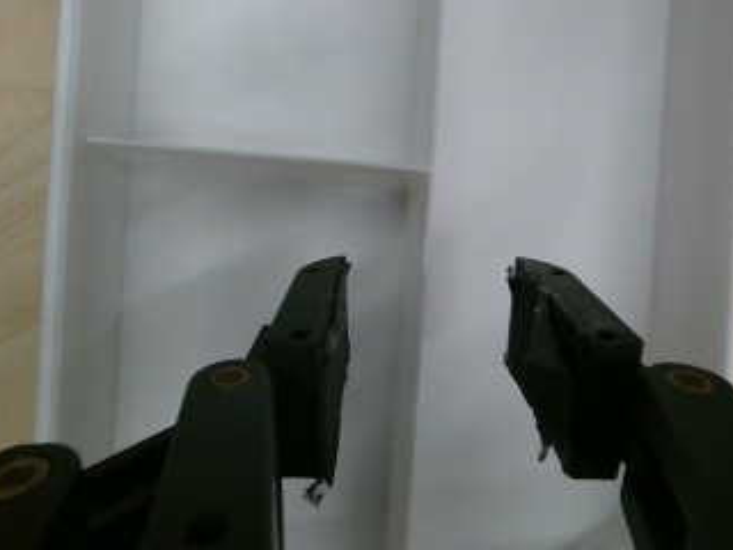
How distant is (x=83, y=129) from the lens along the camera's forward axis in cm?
12.2

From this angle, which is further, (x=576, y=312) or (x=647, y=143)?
(x=647, y=143)

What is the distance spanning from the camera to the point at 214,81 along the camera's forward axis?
0.138 meters

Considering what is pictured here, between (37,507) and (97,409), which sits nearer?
(37,507)

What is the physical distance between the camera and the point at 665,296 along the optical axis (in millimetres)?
145

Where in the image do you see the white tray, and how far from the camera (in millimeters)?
[544, 138], 147 millimeters

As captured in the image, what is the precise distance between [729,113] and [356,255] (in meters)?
0.121

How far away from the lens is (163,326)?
13.9 centimetres

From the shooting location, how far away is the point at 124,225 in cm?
13.5

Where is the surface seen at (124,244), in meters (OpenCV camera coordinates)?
(-0.065, -0.008, 0.136)

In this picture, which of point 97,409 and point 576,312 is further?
point 97,409

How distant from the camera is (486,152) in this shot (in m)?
0.145

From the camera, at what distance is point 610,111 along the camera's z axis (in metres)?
0.148

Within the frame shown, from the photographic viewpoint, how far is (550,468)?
0.487 feet

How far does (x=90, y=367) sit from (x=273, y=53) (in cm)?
9.6

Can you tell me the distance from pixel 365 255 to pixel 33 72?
101 mm

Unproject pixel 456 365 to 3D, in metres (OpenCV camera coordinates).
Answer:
(0.027, 0.027, 0.146)

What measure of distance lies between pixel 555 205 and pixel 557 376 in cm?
8.3
